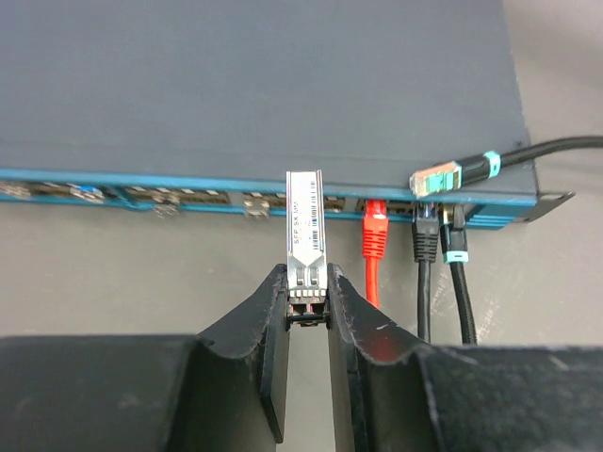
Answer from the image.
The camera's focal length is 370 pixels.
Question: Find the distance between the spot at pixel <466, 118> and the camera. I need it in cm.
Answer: I'd say 21.1 cm.

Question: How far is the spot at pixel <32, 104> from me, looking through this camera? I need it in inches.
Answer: The spot at pixel <32, 104> sits about 8.4 in away.

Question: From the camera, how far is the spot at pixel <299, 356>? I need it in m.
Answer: It's roughly 0.204 m from the lens.

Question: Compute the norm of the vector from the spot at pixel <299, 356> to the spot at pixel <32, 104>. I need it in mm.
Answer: Just about 214 mm.

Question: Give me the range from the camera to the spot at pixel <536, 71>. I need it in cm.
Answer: 27.6 cm or so.

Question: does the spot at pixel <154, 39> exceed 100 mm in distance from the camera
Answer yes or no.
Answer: Yes

